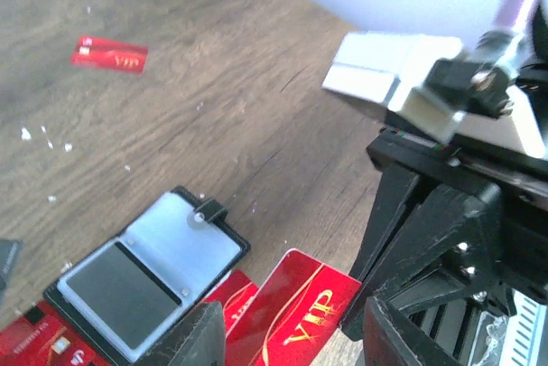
Depth to the red credit card @ (x=293, y=321), please. (in cm) Roughly is fine. Tell me briefly.
Relative to the camera, the red credit card @ (x=293, y=321) sits at a depth of 14 cm.

